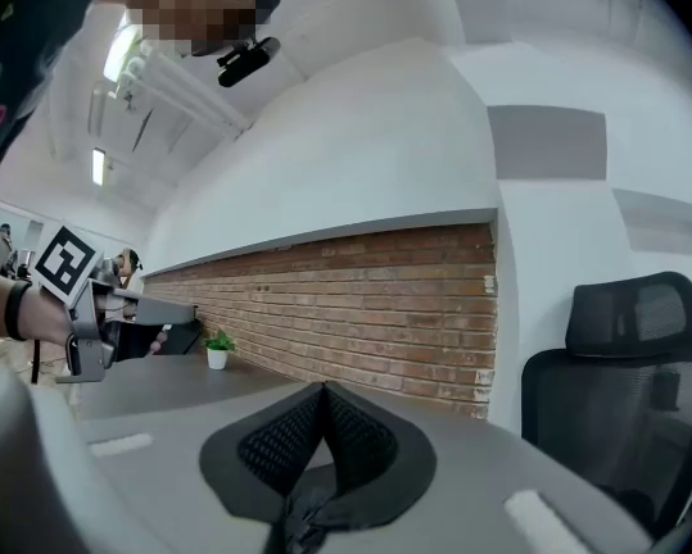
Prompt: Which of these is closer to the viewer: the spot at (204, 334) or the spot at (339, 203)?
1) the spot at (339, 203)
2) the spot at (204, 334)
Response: 1)

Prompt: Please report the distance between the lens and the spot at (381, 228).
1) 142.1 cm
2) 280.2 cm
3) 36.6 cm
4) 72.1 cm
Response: 4)

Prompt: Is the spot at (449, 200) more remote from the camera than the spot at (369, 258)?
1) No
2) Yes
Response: 1)

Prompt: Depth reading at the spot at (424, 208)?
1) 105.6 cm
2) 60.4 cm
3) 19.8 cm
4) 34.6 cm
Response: 2)

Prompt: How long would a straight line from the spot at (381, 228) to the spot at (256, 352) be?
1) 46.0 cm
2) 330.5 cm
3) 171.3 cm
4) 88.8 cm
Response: 4)

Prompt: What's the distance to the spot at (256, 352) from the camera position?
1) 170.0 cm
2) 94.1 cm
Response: 2)

